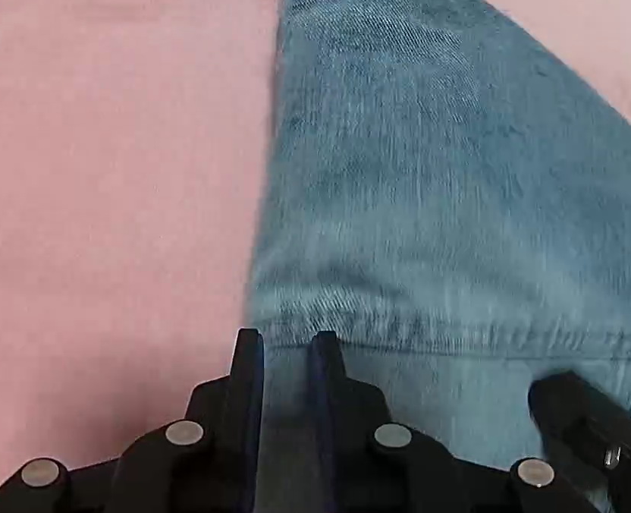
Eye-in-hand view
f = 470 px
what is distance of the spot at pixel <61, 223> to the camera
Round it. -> 16 centimeters.
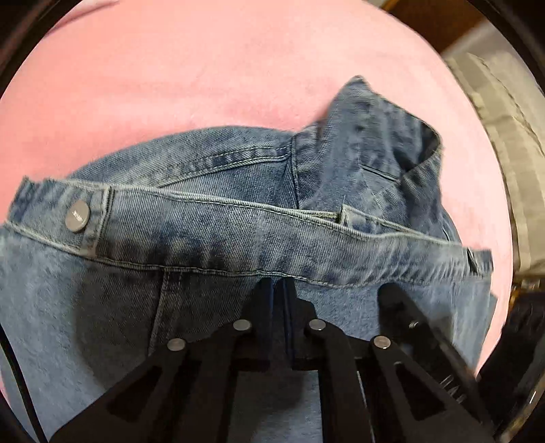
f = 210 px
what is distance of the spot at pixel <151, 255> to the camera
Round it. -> 9 centimeters.
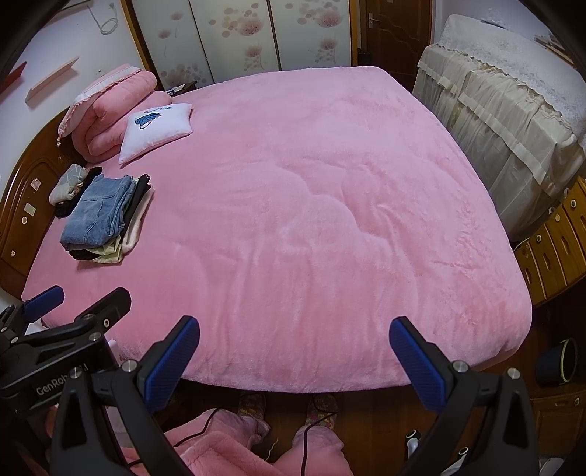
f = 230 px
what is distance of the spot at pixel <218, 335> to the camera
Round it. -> 39 centimeters.
